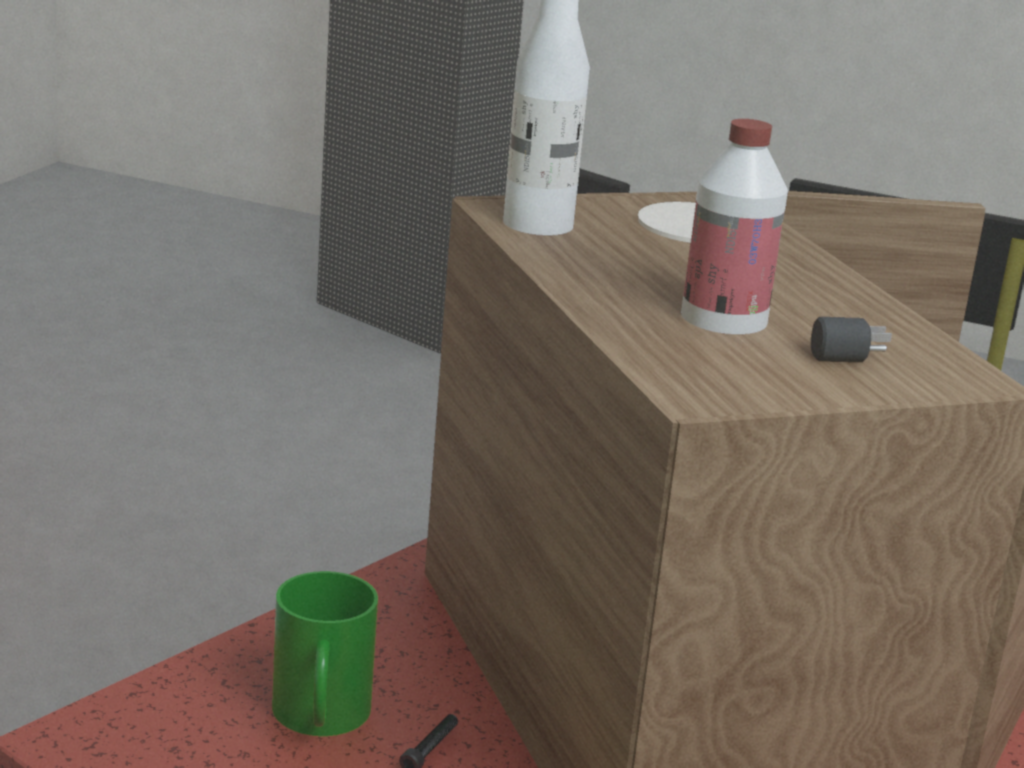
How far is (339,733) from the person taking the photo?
1.430 metres

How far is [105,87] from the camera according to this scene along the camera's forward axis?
5473mm

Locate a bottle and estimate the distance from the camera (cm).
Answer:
[735,235], 125.9 cm

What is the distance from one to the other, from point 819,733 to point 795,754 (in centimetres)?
2.3

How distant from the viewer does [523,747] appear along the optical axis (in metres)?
1.436

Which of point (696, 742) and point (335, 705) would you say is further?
point (335, 705)

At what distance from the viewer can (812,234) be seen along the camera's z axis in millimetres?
1655

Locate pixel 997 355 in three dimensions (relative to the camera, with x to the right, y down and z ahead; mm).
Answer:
(835, -49, 3000)

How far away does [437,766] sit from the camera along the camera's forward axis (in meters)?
1.402

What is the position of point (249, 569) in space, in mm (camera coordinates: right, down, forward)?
(-502, 355, 3333)

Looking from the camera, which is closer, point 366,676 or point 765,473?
point 765,473

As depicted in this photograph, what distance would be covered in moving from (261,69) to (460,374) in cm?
388.9

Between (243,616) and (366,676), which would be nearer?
(366,676)

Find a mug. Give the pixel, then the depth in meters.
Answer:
(324, 653), 1.372 meters

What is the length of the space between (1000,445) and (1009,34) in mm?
3471

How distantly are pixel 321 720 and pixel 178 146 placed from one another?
428.5 cm

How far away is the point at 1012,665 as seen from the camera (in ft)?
4.525

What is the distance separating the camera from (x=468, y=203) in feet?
5.016

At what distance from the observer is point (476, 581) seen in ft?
5.039
